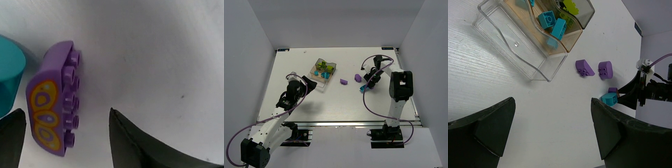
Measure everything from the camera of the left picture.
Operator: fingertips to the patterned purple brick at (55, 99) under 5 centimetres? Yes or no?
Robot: yes
